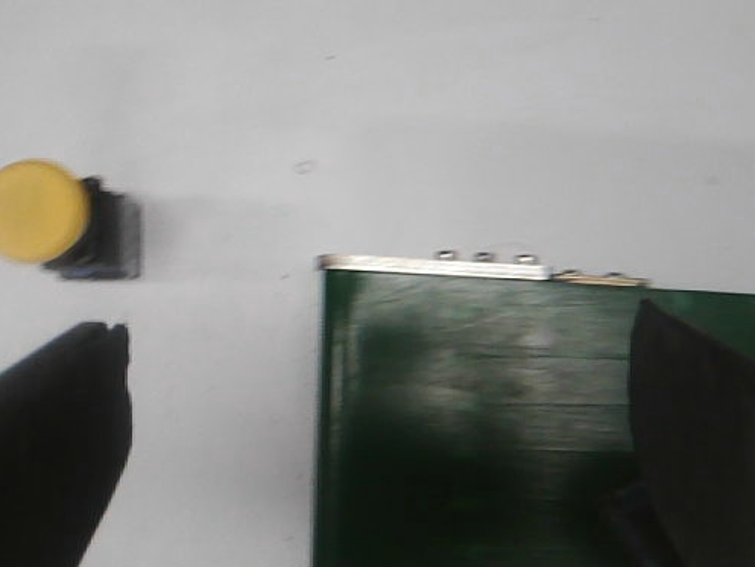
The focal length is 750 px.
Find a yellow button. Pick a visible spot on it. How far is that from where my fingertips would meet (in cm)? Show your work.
Where the fingertips would meet: pixel (378, 413), depth ~ 11.6 cm
Yellow button: pixel (34, 207), depth ~ 26.1 cm
Forward = object depth - fingertip depth = 26.1 - 11.6 = 14.5 cm
Right of the fingertips ~ -12.0 cm
Down from the fingertips ~ -3.1 cm
Straight-line distance = sqrt(forward**2 + right**2 + down**2) = sqrt(14.5**2 + (-12.0)**2 + (-3.1)**2) = 19.1 cm
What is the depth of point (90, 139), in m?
0.343
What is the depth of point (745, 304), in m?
0.251
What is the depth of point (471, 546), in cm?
24.0
